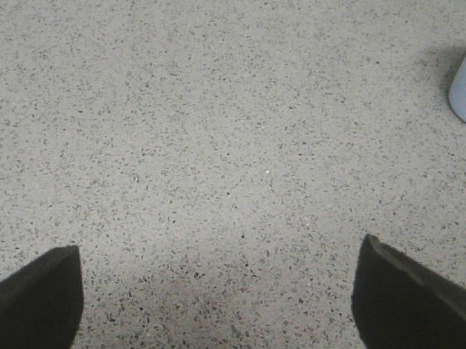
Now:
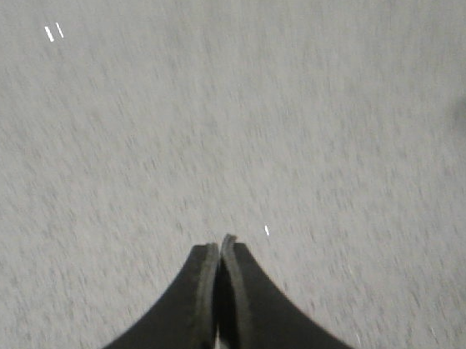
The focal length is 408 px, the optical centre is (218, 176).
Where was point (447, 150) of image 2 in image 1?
[410, 100]
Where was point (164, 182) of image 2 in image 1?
[121, 129]
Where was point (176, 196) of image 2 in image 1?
[133, 143]
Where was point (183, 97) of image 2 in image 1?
[143, 37]
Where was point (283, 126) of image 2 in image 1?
[248, 71]
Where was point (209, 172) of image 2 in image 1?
[169, 118]
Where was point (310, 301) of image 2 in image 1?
[265, 249]
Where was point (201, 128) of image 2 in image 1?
[161, 71]
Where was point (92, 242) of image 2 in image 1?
[43, 190]
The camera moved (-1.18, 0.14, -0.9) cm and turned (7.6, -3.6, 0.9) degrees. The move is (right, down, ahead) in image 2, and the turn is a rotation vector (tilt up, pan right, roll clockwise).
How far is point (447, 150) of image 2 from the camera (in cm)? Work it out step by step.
In image 1: (410, 100)
Lens distortion: small
Corrected for the turn = (410, 100) rotated by (-7.6, 3.6, -0.9) degrees = (438, 150)
Shift in x = 438 - 447 = -9 px, too small to triangulate
Depth ~ 35.7 cm
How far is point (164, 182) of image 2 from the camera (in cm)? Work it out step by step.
In image 1: (121, 129)
Lens distortion: small
Corrected for the turn = (121, 129) rotated by (-7.6, 3.6, -0.9) degrees = (148, 185)
Shift in x = 148 - 164 = -16 px
Pixels from centre = 148 - 218 = -70 px
Depth = (focal length * move right - pixels from centre * move ahead) / shift = (408 * (-1.18) - (-70) * (-0.9)) / (-16) = (-481.44 - 63) / (-16) = -544.44 / (-16) = 34.0 cm
